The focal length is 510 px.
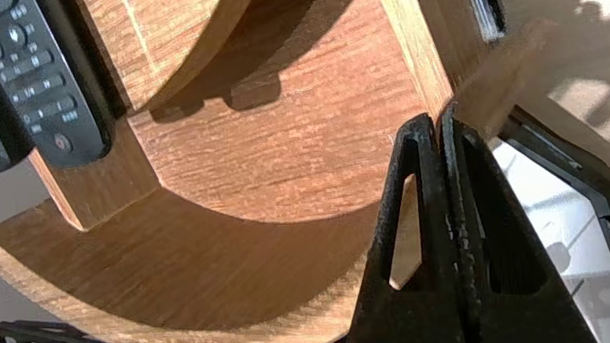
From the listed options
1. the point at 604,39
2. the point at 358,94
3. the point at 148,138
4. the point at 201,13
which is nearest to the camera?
the point at 201,13

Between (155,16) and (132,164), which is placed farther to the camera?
(132,164)

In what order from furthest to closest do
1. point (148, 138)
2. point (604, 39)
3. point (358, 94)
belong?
point (604, 39), point (148, 138), point (358, 94)

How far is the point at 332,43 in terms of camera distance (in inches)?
9.92

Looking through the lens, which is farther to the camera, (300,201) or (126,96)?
(300,201)

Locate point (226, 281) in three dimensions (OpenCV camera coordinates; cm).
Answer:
(-4.1, 5.9, 29.0)

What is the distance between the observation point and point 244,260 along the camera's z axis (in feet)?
0.99

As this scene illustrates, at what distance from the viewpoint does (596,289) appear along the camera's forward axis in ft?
1.76

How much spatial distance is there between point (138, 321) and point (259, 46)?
0.16 m

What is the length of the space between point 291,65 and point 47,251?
7.25 inches

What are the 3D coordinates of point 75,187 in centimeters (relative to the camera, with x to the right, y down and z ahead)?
(-14.3, 0.9, 34.7)

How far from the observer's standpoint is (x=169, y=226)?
1.164 ft

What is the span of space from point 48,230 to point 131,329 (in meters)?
0.10

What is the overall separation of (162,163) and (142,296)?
0.354ft

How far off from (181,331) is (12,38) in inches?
6.02

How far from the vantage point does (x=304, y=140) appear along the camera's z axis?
28.9 cm

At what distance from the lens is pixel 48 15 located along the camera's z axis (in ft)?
0.67

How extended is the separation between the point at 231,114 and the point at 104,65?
0.11 meters

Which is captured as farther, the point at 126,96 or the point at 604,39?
the point at 604,39

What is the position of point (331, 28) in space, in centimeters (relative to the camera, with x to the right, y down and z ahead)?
(1.3, -7.1, 24.9)

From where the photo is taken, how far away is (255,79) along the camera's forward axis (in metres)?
0.29

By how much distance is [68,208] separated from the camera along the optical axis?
34.4 centimetres

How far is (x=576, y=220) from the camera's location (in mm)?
522
